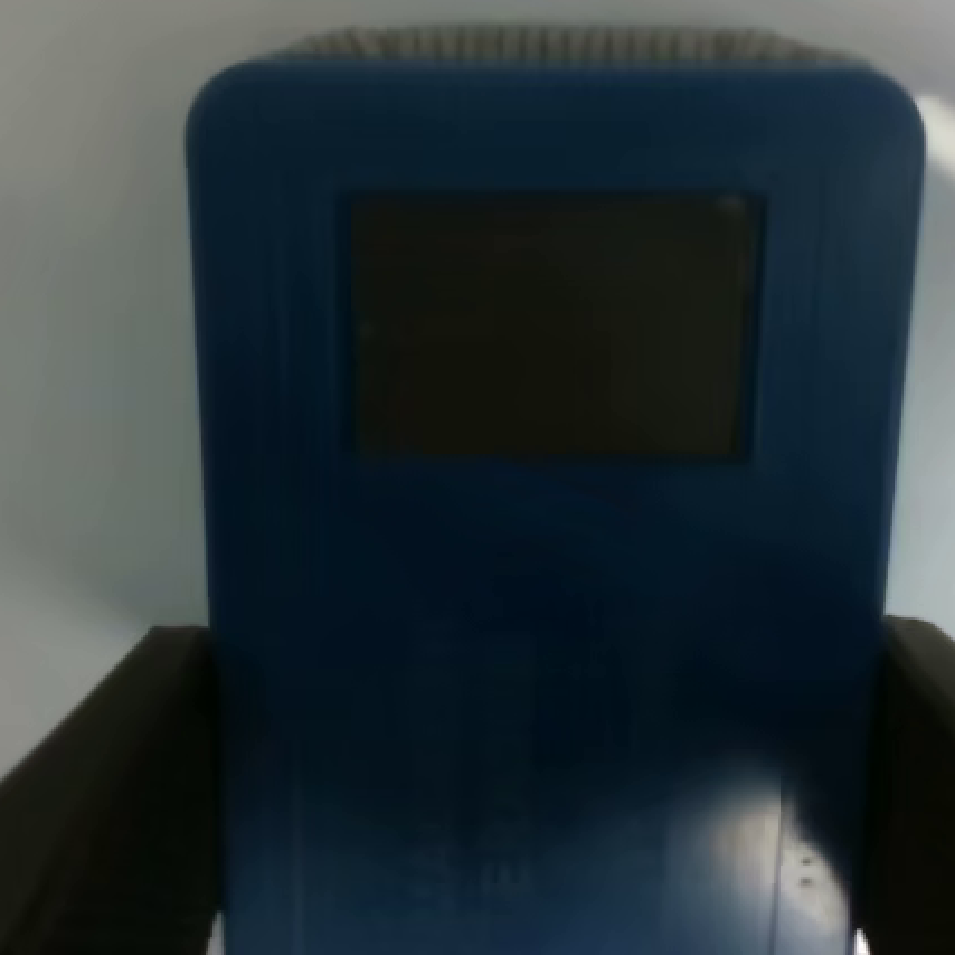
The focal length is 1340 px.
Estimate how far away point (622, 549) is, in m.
0.10
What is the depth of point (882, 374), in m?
0.10
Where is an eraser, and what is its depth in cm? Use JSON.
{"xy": [549, 553], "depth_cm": 10.5}
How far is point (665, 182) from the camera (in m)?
0.10
